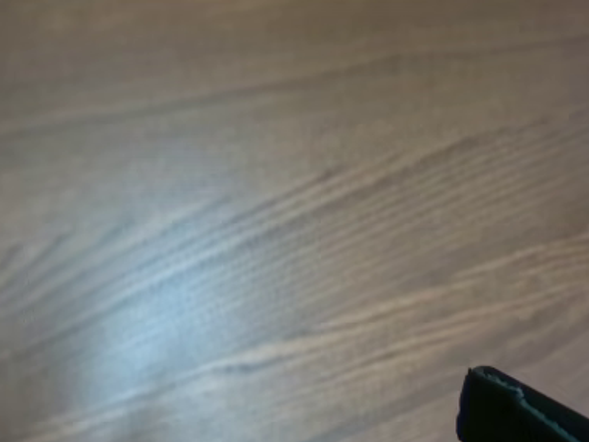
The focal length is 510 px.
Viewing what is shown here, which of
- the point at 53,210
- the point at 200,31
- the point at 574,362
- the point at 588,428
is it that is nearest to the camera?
the point at 588,428

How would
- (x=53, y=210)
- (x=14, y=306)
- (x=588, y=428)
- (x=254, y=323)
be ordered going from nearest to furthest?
(x=588, y=428)
(x=14, y=306)
(x=53, y=210)
(x=254, y=323)

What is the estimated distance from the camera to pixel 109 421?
1.069 ft

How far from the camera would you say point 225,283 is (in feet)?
1.261

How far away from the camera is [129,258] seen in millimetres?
362

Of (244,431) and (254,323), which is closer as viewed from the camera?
(244,431)

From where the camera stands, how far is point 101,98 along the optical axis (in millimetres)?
390

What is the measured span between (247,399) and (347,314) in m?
0.106

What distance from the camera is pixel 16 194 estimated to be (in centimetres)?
34.3

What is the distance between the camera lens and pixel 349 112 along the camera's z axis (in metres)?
0.477

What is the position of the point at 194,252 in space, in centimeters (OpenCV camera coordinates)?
(-7.7, 2.4, 38.2)

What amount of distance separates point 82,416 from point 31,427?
3.2 centimetres

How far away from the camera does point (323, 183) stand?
443 millimetres

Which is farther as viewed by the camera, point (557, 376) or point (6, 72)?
point (557, 376)

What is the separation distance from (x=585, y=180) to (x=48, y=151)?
52.3 centimetres

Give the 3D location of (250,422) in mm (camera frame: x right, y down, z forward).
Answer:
(-32, 143, 361)

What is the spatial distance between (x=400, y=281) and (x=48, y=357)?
0.283 m

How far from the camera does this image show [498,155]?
528mm

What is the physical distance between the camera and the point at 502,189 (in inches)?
20.32

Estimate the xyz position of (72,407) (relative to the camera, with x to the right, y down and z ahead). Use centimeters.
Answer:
(-14.7, 12.4, 31.9)

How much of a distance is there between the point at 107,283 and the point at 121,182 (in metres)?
0.079

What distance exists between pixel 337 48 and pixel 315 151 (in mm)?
117
